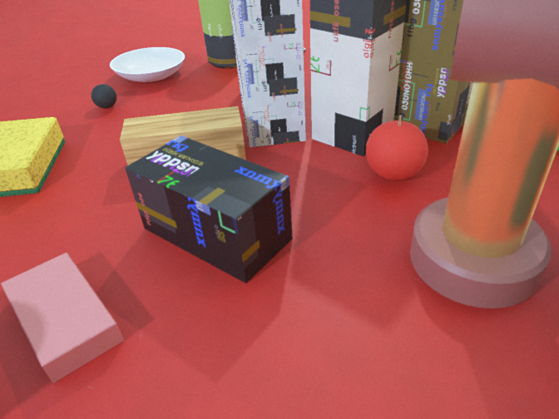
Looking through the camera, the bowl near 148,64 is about 75.9 centimetres away.
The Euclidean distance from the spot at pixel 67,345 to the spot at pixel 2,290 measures 11.5 centimetres.
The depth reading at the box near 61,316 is 33.5 centimetres.
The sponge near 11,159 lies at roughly 48.6 centimetres from the camera.
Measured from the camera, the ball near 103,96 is 62.7 centimetres away.
